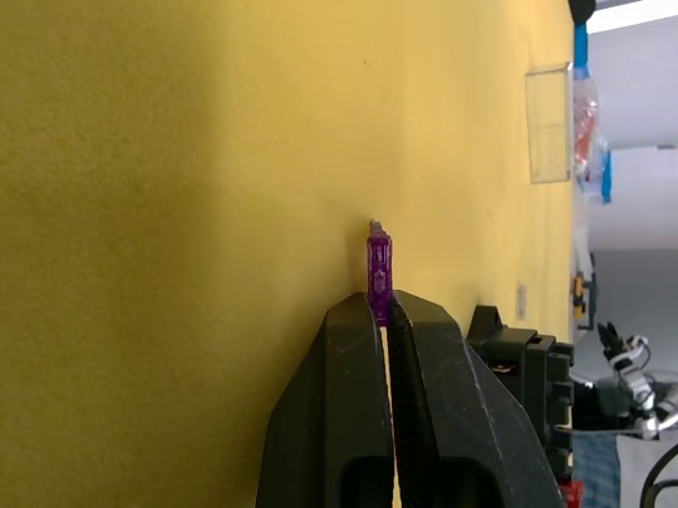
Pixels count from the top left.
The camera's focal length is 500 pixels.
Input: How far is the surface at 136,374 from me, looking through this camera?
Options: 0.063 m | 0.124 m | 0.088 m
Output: 0.063 m
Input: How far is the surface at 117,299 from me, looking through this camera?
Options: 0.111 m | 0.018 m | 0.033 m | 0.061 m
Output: 0.061 m
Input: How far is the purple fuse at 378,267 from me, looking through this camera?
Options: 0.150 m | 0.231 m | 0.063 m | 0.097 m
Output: 0.097 m
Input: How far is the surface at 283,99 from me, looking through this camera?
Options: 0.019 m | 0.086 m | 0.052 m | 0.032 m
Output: 0.086 m
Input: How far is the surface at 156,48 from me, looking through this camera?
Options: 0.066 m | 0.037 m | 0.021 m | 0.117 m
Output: 0.066 m
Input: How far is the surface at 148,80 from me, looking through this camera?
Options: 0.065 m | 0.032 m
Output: 0.065 m
